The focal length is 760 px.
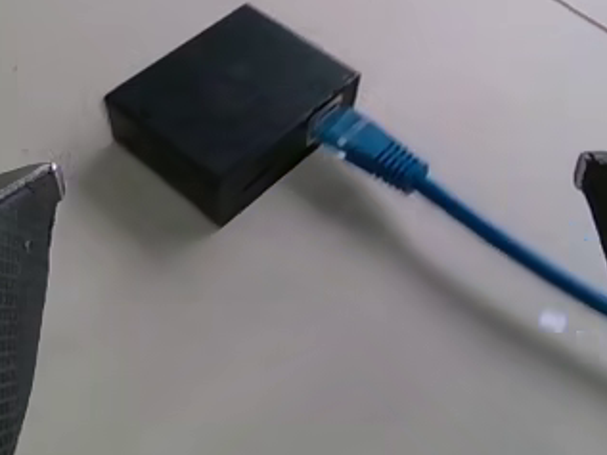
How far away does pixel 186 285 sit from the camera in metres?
0.19

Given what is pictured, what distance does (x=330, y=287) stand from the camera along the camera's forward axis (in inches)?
7.39

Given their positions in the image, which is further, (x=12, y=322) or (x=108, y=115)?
(x=108, y=115)

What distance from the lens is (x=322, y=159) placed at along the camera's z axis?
211 mm

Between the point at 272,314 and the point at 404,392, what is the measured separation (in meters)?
0.04

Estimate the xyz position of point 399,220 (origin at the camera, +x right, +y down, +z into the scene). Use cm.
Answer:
(2.5, -0.2, 20.0)

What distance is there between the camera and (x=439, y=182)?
0.21m

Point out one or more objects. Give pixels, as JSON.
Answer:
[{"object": "blue Ethernet cable", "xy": [416, 174]}]

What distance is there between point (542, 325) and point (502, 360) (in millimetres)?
14

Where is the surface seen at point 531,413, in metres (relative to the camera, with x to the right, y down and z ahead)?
(0.048, 0.039, 0.169)

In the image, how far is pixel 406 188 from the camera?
0.647 feet

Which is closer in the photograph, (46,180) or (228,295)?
(46,180)

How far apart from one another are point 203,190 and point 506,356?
82 mm

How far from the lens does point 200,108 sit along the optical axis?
198 mm

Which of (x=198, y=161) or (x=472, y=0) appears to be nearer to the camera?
(x=198, y=161)

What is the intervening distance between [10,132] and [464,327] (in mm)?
135

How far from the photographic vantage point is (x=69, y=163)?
0.679ft

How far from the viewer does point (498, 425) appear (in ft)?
0.55
